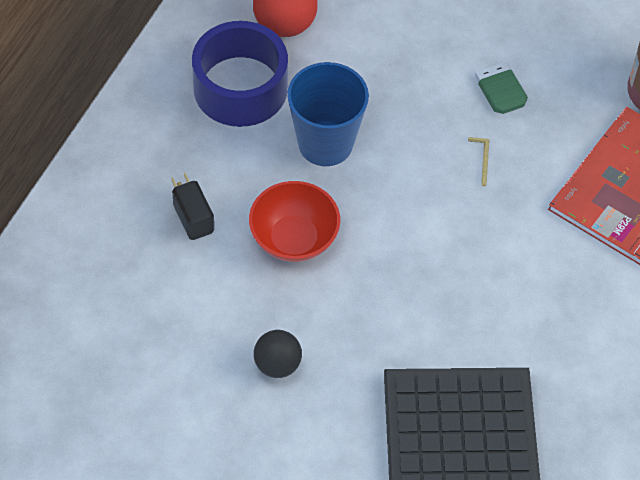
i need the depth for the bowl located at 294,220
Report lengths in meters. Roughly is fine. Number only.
1.7

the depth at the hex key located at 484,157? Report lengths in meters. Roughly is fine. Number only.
1.7

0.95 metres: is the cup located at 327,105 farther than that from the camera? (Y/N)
Y

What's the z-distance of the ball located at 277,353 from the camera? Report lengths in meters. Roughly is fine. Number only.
1.5

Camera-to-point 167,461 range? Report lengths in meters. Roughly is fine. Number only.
1.5

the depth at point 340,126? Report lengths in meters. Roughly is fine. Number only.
1.6

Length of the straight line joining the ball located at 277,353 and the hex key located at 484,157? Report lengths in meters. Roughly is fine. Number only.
0.3

